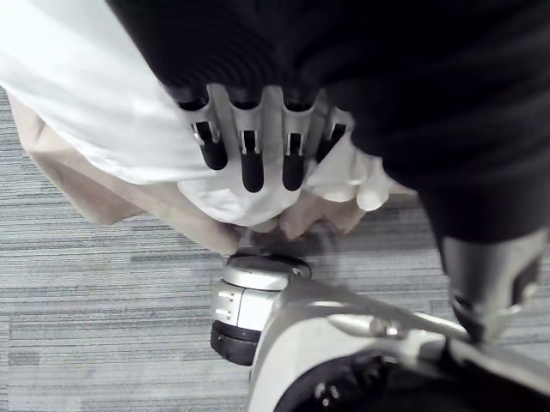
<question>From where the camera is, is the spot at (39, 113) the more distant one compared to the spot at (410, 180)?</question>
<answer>Yep</answer>
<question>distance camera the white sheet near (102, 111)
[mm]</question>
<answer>Approx. 130 mm</answer>
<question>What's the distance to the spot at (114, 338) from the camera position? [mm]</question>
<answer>Approx. 548 mm</answer>
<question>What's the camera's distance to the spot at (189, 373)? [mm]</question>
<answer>Approx. 541 mm</answer>
